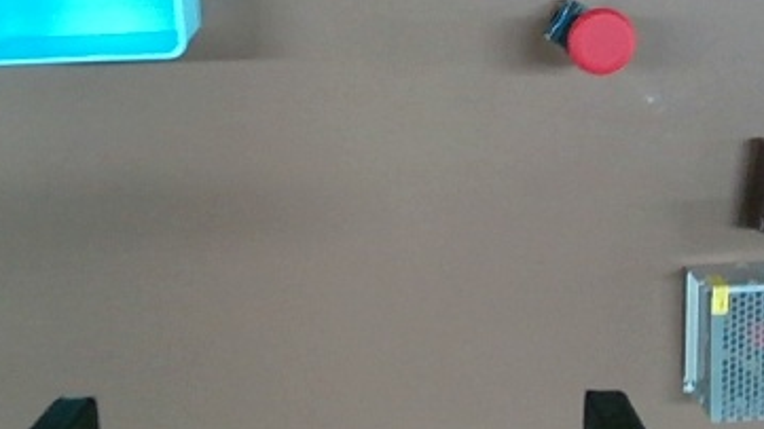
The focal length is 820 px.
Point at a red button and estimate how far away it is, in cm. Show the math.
Pixel: (599, 43)
Opposite edges: (579, 64), (625, 17)
Size in pixels = √((625 − 579)² + (64 − 17)²) = 66 px
True size ≈ 3.7 cm
Depth = focal length × true size / size in pixels = 820 × 3.7 / 66 = 46.0 cm
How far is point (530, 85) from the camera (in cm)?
55.2
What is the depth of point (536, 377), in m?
0.593
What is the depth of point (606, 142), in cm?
56.0
